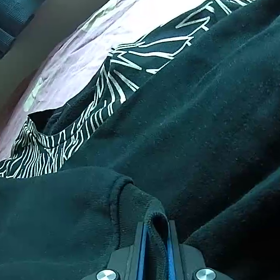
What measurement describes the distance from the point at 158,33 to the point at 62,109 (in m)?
0.166

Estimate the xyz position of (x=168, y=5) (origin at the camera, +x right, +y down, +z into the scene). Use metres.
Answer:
(0.035, -0.186, 0.296)

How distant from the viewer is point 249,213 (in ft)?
0.270

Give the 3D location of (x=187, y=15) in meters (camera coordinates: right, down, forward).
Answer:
(0.041, -0.115, 0.197)

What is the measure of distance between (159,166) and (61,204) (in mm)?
98

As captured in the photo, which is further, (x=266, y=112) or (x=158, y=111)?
(x=158, y=111)

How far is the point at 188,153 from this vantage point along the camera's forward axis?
122 mm

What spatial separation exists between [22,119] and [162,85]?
0.517 meters

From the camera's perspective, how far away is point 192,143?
122 mm

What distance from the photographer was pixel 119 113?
192mm

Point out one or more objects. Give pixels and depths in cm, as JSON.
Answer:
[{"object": "dark black fleece garment", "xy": [253, 125], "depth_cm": 9.1}]

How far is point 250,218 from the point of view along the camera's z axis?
82 mm

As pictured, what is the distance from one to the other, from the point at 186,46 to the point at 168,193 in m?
0.118

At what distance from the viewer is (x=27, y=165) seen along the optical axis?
323mm

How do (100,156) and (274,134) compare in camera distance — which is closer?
(274,134)

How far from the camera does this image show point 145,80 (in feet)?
0.650

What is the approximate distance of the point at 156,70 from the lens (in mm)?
193

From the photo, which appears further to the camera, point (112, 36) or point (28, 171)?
point (112, 36)
